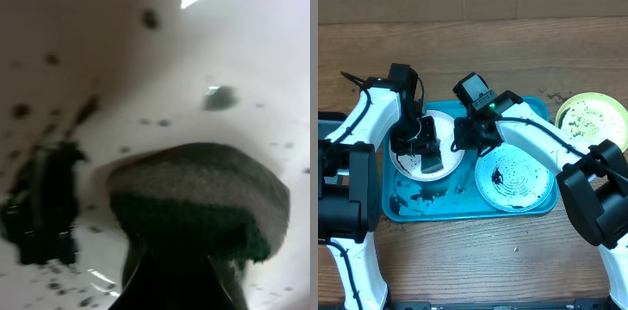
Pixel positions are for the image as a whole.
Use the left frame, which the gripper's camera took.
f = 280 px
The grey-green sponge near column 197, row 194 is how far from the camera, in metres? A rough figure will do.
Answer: 0.09 metres
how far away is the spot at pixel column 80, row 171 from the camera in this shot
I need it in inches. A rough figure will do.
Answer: 3 inches
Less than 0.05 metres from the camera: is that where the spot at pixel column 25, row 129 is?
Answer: no
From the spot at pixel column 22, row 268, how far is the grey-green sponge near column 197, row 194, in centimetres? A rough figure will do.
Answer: 6 centimetres
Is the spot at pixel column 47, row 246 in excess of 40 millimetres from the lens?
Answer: yes
